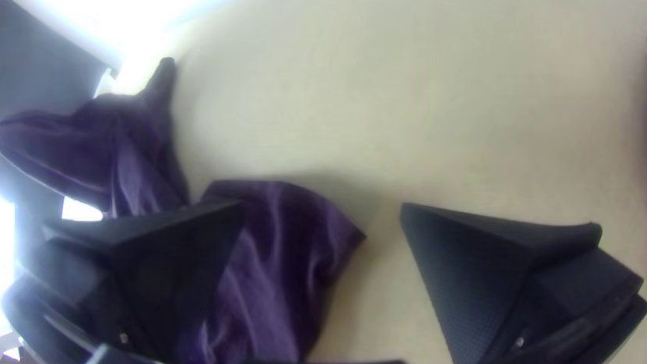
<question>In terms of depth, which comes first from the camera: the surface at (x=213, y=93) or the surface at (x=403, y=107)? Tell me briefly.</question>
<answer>It looks like the surface at (x=403, y=107) is nearer.</answer>
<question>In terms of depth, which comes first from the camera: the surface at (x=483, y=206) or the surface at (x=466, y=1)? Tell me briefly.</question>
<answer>It looks like the surface at (x=483, y=206) is nearer.</answer>
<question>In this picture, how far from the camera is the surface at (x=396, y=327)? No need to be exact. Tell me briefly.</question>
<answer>Its depth is about 142mm.</answer>
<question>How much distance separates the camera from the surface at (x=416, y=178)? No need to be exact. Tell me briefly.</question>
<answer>That's 157mm.</answer>
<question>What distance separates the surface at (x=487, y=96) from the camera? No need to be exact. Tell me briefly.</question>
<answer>Roughly 143mm.</answer>
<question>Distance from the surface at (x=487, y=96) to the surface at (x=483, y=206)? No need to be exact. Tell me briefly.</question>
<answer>Best guess: 71mm.</answer>
